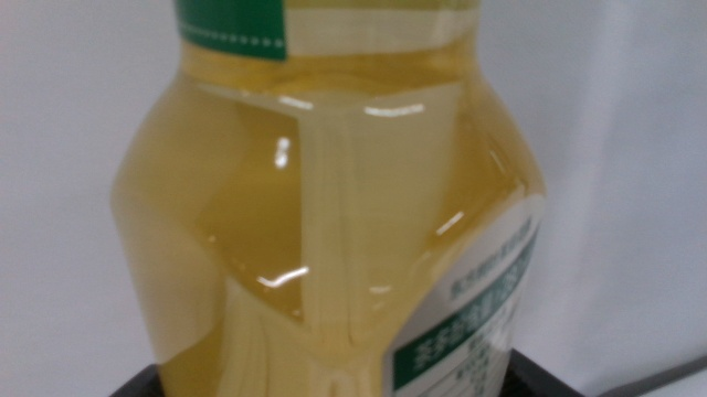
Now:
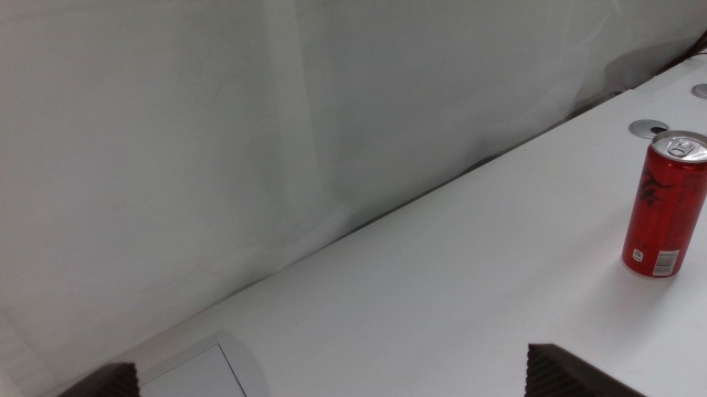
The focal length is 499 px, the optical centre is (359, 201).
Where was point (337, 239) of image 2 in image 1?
out of view
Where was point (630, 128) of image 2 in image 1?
out of view
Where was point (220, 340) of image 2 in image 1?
out of view
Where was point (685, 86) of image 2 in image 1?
out of view
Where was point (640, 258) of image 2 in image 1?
out of view
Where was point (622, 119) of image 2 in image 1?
out of view
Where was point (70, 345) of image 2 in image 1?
out of view
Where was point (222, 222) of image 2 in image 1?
out of view
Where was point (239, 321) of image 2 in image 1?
out of view
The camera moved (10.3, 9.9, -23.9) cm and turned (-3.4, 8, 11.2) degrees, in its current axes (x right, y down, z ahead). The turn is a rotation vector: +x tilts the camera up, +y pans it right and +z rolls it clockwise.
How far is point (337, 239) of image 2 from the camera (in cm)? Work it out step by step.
Same point in image 1: out of view, so can't triangulate
Depth ≈ 59.4 cm
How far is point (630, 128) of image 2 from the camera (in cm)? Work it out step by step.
Same point in image 1: out of view, so can't triangulate
Depth ≈ 62.3 cm
